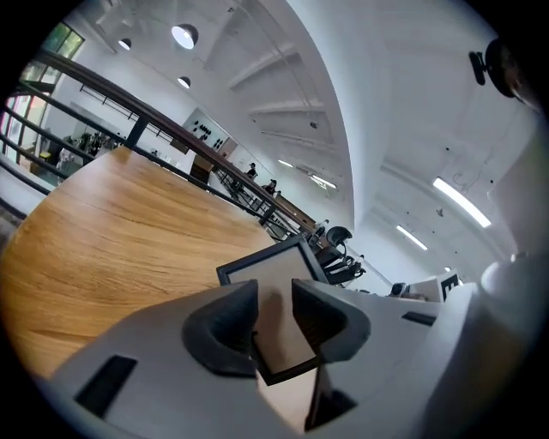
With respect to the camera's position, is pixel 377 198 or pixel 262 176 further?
pixel 262 176

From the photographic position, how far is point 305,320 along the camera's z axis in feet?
0.254

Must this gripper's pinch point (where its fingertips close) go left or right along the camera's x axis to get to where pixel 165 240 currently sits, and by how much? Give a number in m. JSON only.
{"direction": "left", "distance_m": 0.262}

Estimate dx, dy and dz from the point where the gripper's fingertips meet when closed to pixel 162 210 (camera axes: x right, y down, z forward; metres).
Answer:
(-0.338, -0.075, 0.202)

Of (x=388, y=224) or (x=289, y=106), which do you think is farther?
(x=388, y=224)

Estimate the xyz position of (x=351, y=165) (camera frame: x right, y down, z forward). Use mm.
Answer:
(1169, -808, 1727)

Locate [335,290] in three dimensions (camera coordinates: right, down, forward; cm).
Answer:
(3.8, 4.5, 7.0)

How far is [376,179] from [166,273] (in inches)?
163.20

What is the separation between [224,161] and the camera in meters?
0.797

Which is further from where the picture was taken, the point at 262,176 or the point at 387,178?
the point at 262,176

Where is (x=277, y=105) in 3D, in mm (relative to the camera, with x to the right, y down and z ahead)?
(91, -3498, 3252)

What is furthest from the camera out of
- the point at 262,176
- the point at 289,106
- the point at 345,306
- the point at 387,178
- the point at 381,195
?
the point at 262,176

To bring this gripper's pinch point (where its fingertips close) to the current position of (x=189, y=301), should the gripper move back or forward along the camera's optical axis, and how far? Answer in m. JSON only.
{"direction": "back", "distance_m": 0.056}

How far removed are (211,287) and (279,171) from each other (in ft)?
19.300

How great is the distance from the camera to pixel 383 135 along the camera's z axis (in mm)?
1869

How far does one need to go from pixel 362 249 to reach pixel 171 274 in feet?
18.189

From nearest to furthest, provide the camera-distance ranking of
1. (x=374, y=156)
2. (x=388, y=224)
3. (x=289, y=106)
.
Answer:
1. (x=374, y=156)
2. (x=289, y=106)
3. (x=388, y=224)

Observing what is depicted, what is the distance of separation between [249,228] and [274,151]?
5820 mm

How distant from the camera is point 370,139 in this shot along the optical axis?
66.20 inches

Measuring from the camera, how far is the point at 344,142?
1416 mm

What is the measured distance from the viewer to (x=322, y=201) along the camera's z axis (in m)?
5.300

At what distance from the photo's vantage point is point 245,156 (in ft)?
18.250

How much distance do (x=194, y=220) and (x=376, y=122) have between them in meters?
2.746

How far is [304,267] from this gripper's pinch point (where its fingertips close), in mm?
42

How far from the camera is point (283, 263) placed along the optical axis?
14.0cm

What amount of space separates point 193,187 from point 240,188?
12.982 ft

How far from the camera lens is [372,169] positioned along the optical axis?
2.409 metres
